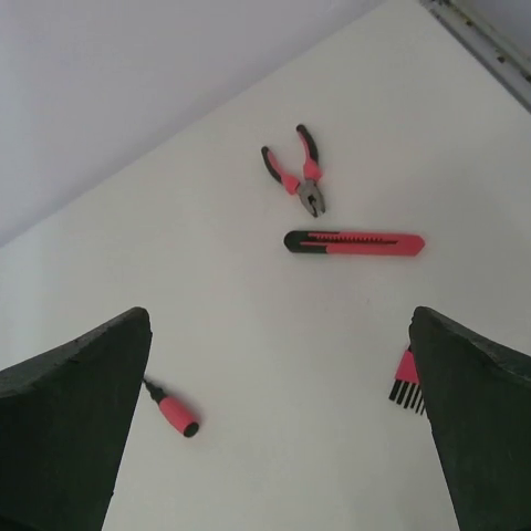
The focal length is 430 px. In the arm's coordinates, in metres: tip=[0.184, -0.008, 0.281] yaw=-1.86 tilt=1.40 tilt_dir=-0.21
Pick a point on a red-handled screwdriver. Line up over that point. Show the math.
Red-handled screwdriver: at (176, 414)
Where the gripper would land: (418, 420)
Gap right in the image ≈ -0.250 m
Gap up in the image ≈ 0.022 m
Image right, in the arm's axes = (cos(yaw), sin(yaw)) = (cos(-1.86), sin(-1.86)) = (-0.285, -0.958)
Image up, in the arm's axes = (-sin(yaw), cos(yaw)) = (0.958, -0.285)
Move = gap right * image right + gap up * image up = -0.250 * (-0.285, -0.958) + 0.022 * (0.958, -0.285) = (0.092, 0.233) m
New position = tip + move = (0.184, -0.008) + (0.092, 0.233) = (0.276, 0.225) m
Distance to move = sqrt(0.092^2 + 0.233^2) = 0.251 m
Lined up already (within 0.02 m)? 0.251 >= 0.02, so no
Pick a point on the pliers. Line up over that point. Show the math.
Pliers: at (306, 190)
Where the gripper would land: (418, 420)
Gap right in the image ≈ -0.092 m
Gap up in the image ≈ 0.273 m
Image right, in the arm's axes = (cos(yaw), sin(yaw)) = (cos(-1.86), sin(-1.86)) = (-0.285, -0.958)
Image up, in the arm's axes = (-sin(yaw), cos(yaw)) = (0.958, -0.285)
Move = gap right * image right + gap up * image up = -0.092 * (-0.285, -0.958) + 0.273 * (0.958, -0.285) = (0.288, 0.010) m
New position = tip + move = (0.184, -0.008) + (0.288, 0.010) = (0.472, 0.002) m
Distance to move = sqrt(0.288^2 + 0.010^2) = 0.288 m
Lined up already (within 0.02 m)? 0.288 >= 0.02, so no
